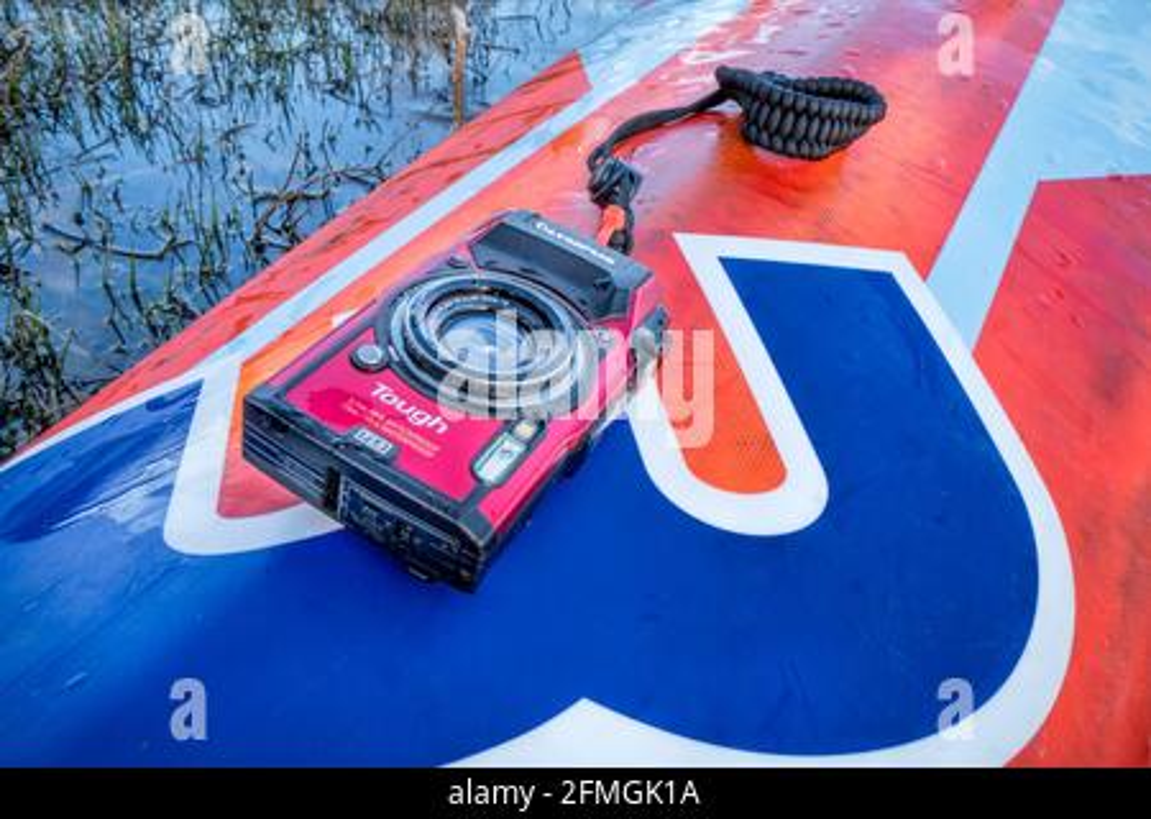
At full length, the camera lens measures close to 4.7cm.
Measured point to point, the compact digital camera near 459,395 and the coiled cord near 763,126 are 17.6cm apart.
Weighing the camera lens against the coiled cord for camera distance, the nearer is the camera lens.
